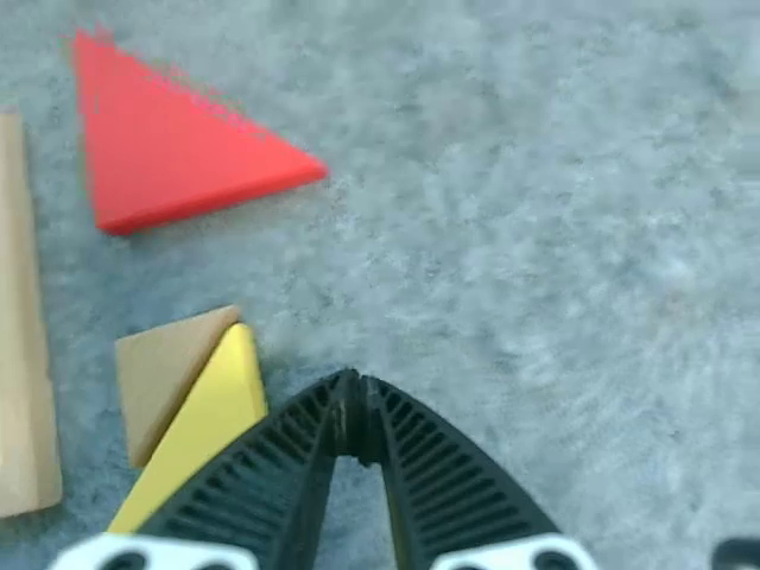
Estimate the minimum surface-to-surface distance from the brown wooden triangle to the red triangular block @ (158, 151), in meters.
0.03

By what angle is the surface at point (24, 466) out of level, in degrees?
3

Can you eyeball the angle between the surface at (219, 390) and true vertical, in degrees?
85

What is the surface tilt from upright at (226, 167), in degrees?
89

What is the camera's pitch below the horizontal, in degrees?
76

